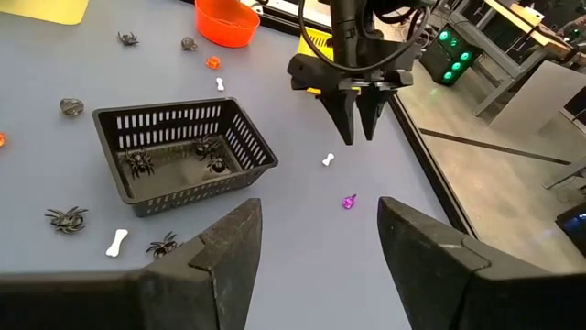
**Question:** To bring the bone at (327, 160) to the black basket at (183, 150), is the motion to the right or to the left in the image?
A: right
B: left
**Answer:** B

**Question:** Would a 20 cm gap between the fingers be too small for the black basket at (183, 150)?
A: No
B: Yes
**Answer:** A

